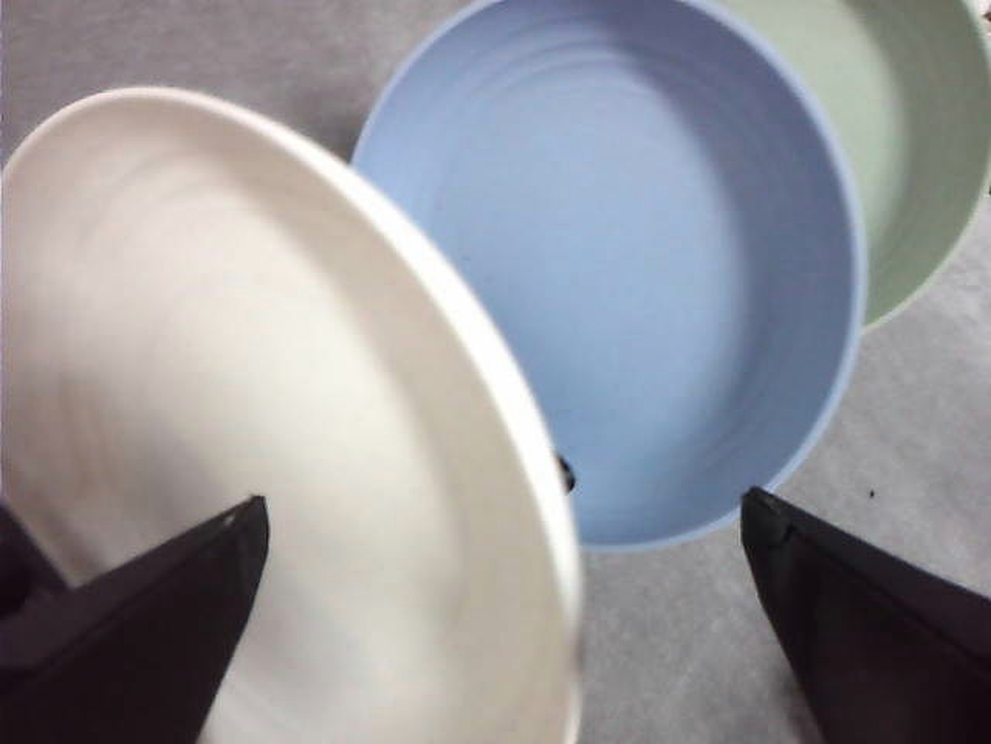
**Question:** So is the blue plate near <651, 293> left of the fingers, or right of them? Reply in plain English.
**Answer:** Relative to the end effector, the blue plate near <651, 293> falls on the right.

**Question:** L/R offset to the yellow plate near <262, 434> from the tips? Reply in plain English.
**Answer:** Relative to the jaws, the side-to-side position of the yellow plate near <262, 434> is 0.065 m to the left.

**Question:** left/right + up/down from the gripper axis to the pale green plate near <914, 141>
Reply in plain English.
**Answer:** The in-plane displacement from the gripper axis to the pale green plate near <914, 141> amounts to 0.182 m to the right and 0.058 m up.

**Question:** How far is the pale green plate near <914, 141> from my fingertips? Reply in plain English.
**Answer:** Distance from the fingertips to the pale green plate near <914, 141>: 0.290 m.

